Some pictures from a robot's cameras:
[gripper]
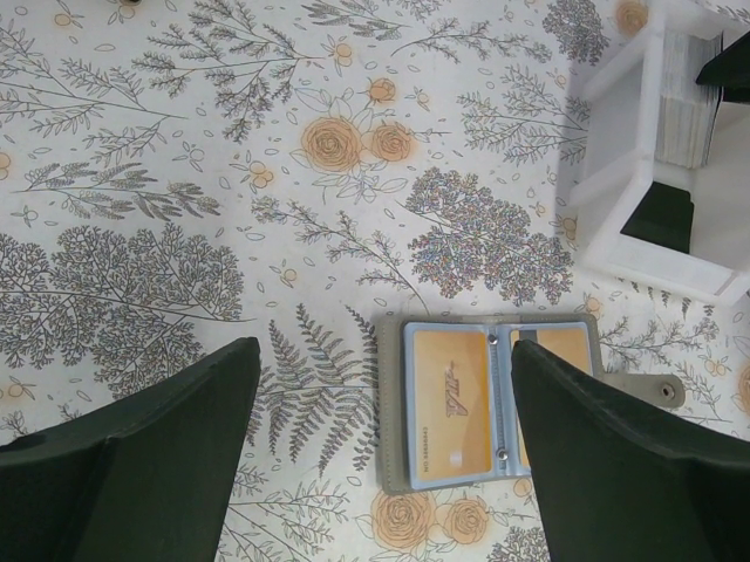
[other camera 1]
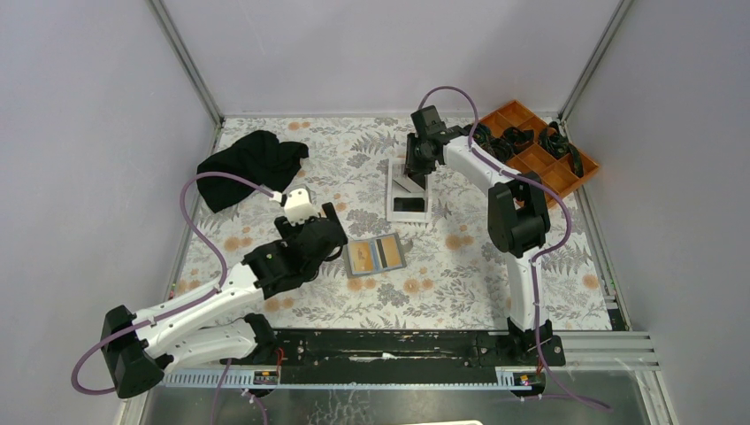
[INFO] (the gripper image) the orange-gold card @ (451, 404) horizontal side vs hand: Right
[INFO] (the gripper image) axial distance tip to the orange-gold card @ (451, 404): 0.06 m
